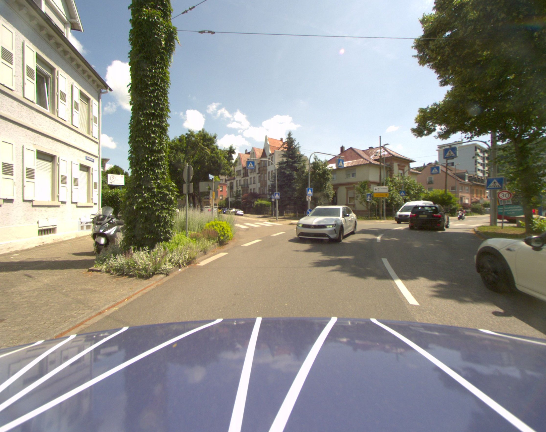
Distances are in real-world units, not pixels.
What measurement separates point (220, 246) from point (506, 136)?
15.4 metres

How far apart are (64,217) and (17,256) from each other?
2.88m

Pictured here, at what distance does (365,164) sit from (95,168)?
1173 inches

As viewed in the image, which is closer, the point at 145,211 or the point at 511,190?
the point at 145,211

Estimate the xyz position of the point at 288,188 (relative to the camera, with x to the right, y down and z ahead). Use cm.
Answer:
(247, -464, 3682)

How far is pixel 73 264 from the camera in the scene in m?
6.04

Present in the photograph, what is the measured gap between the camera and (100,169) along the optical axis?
1174 cm

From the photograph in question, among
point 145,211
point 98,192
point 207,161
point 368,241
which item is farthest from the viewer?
point 207,161

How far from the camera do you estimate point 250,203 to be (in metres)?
54.0

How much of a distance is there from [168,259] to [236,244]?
4086mm

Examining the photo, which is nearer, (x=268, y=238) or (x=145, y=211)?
(x=145, y=211)

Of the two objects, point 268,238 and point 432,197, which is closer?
point 268,238

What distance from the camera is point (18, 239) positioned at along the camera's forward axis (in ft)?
22.8

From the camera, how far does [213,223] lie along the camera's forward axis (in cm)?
947

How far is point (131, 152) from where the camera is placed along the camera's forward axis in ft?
17.2

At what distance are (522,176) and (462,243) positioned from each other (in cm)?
537

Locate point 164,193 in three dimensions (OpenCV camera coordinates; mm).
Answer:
(-2857, -592, 5651)

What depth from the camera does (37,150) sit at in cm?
763

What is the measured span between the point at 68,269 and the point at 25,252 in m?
3.51

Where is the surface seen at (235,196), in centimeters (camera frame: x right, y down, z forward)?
(-1065, -558, 6145)

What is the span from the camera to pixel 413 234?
40.1 ft

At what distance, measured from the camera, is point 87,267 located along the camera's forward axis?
5792mm

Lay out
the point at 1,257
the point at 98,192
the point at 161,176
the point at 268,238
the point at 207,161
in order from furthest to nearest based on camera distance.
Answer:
the point at 207,161
the point at 98,192
the point at 268,238
the point at 1,257
the point at 161,176
